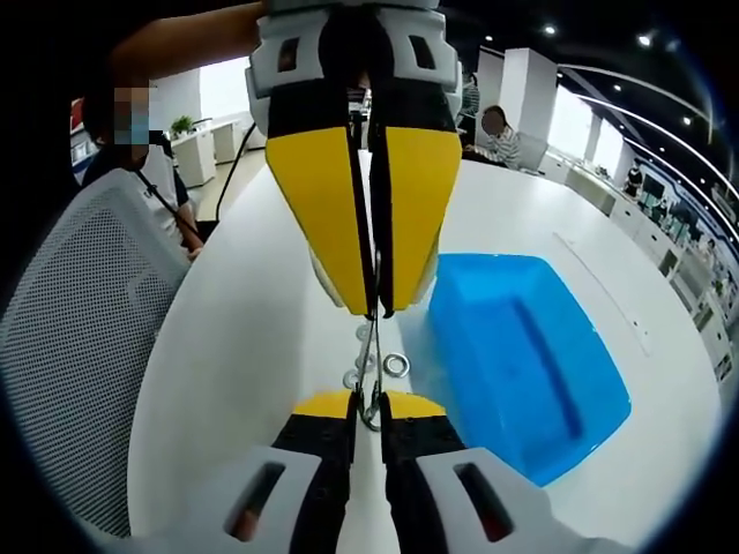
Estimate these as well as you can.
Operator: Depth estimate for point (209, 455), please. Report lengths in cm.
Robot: 10.0 cm
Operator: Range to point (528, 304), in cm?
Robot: 20.6 cm
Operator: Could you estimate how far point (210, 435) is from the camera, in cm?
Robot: 11.1 cm
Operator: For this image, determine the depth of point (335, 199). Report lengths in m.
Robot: 0.053 m
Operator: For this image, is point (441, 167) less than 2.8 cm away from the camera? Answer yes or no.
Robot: no
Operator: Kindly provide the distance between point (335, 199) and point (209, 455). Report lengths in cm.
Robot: 16.7 cm
